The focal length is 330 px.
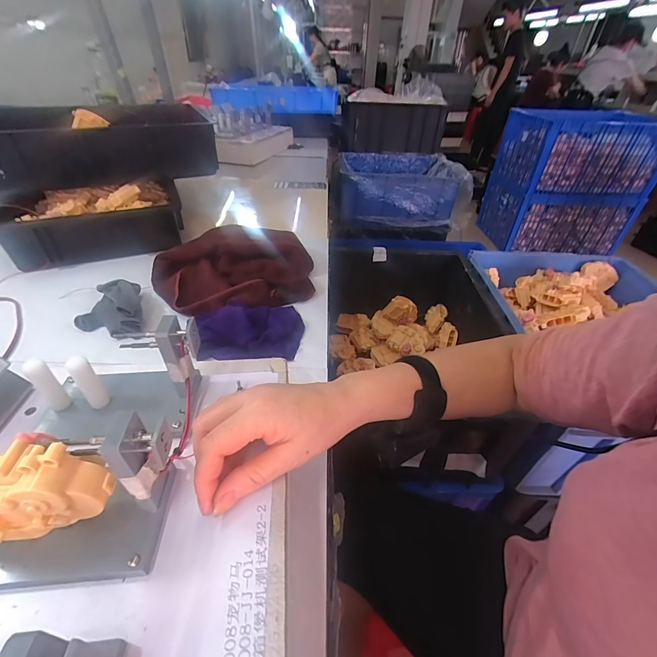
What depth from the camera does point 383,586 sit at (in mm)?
493

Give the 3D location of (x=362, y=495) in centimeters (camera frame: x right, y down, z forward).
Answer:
(6.0, 29.7, 59.5)

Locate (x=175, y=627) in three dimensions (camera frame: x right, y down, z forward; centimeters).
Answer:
(-8.6, 16.7, 18.7)

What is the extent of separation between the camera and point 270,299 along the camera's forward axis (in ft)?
1.766

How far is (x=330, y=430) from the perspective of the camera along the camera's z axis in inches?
10.17

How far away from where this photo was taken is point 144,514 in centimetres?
22.2

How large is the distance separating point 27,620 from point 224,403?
154 mm

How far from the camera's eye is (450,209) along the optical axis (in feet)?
5.177

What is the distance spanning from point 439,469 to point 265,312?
44.4cm

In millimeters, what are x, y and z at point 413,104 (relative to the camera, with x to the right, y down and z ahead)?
(497, -1319, 1964)

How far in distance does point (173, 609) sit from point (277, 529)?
70mm

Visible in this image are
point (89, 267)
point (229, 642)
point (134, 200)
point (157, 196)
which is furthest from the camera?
point (157, 196)

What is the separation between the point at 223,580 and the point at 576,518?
0.228 metres

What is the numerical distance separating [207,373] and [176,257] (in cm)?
33.6

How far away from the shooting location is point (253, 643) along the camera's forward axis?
0.598 feet

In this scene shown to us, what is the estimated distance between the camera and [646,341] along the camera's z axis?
22.7cm

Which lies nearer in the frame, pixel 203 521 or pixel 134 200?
pixel 203 521

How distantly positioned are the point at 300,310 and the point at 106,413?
1.019 feet

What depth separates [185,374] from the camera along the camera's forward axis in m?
0.288

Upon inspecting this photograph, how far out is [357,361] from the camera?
84.6 centimetres

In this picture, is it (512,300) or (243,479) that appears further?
(512,300)

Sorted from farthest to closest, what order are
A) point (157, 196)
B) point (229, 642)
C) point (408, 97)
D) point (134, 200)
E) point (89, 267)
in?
point (408, 97) → point (157, 196) → point (134, 200) → point (89, 267) → point (229, 642)

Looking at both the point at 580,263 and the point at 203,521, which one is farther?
the point at 580,263
